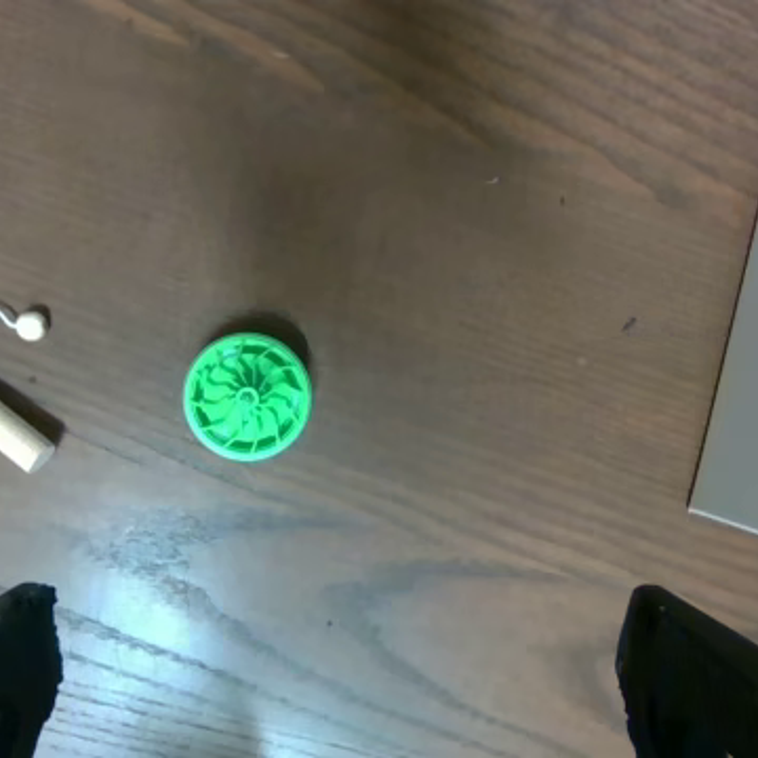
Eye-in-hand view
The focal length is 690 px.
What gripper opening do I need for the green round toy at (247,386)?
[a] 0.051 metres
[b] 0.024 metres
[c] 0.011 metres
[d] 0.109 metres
[a]
